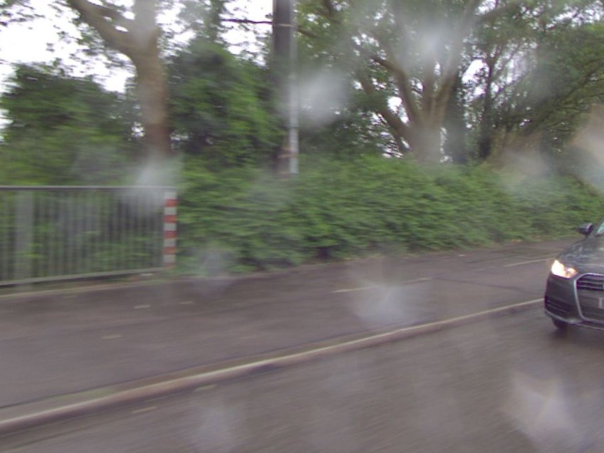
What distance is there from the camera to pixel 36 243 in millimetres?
8312

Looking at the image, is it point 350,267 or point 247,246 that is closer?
point 247,246

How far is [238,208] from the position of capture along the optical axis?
10.3 metres

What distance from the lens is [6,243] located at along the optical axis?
8.55m

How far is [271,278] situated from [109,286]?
91.6 inches

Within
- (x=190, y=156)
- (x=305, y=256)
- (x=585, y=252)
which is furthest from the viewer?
(x=305, y=256)

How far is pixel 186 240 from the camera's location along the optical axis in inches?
381

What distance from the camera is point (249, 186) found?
10.6 m

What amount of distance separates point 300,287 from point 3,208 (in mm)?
3739

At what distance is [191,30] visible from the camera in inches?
460

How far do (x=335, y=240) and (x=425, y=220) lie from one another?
3042mm

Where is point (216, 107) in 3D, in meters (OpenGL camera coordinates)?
(-1.34, 1.78, -10.84)

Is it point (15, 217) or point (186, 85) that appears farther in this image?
point (186, 85)

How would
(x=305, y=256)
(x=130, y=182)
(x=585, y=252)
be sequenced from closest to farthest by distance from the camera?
(x=585, y=252), (x=130, y=182), (x=305, y=256)

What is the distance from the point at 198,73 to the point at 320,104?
5.58 m

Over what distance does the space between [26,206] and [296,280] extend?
3677 millimetres

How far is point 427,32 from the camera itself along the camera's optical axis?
723 inches

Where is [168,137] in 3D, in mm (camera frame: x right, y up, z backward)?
(-2164, 1388, -11236)

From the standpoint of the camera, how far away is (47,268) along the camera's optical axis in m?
8.53

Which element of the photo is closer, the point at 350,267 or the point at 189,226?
the point at 189,226

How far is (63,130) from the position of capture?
8.74 metres

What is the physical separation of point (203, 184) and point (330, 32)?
719cm

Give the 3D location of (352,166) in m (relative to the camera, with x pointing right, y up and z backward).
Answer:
(0.95, 1.13, -13.89)
